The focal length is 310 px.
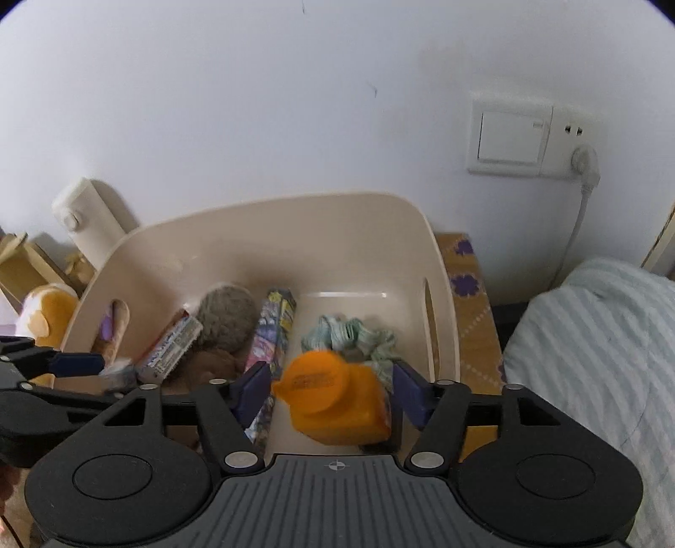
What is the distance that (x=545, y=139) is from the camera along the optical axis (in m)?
0.238

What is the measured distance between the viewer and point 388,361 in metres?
0.233

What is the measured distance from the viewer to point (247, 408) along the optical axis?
96 mm

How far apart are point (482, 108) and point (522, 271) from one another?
24.4cm

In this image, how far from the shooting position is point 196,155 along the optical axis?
0.257m

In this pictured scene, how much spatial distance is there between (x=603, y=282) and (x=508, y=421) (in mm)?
281

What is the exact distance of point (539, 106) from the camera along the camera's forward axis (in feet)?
0.702

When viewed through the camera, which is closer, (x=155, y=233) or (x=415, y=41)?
(x=415, y=41)

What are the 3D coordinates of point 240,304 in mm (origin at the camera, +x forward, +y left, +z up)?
(284, 95, -12)

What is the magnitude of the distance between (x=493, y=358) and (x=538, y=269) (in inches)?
8.31

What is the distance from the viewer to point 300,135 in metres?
0.252

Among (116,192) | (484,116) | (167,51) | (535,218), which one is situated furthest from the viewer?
(535,218)

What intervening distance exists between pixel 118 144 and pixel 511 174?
402mm

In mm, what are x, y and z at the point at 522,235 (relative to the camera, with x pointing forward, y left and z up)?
(339, -223, 69)

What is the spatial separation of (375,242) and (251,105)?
15.9cm

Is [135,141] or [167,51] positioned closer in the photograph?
[167,51]

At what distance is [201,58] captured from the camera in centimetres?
18.7

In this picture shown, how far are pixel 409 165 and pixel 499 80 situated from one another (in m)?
0.122

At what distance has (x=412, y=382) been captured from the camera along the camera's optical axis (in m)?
0.105

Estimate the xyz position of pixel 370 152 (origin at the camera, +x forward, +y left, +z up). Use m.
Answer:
(0.266, -0.026, 0.126)

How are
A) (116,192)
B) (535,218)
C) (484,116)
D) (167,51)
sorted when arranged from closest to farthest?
1. (167,51)
2. (484,116)
3. (116,192)
4. (535,218)

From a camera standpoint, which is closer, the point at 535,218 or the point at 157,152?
the point at 157,152

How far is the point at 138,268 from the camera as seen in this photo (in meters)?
0.260
